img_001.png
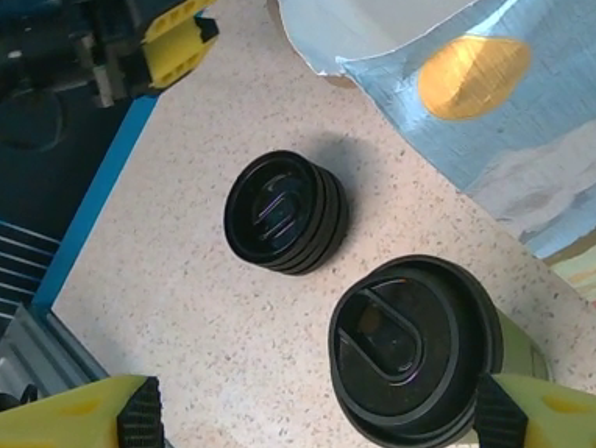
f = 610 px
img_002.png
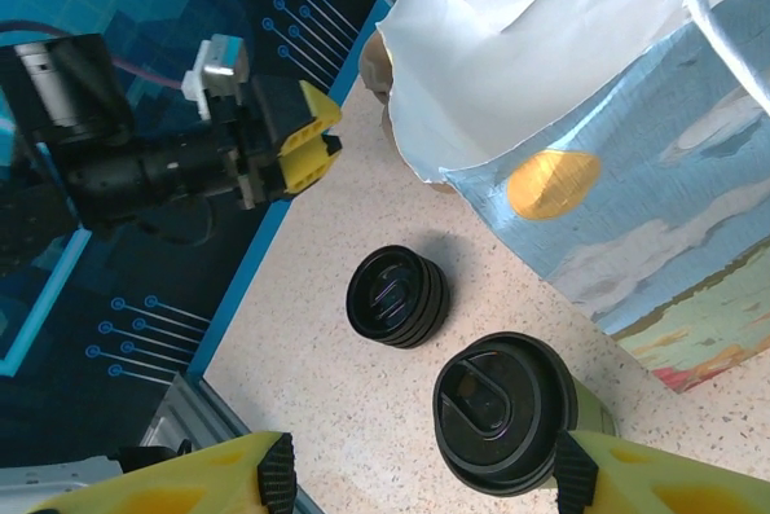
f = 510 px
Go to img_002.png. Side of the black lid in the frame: right.
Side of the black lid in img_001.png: right.
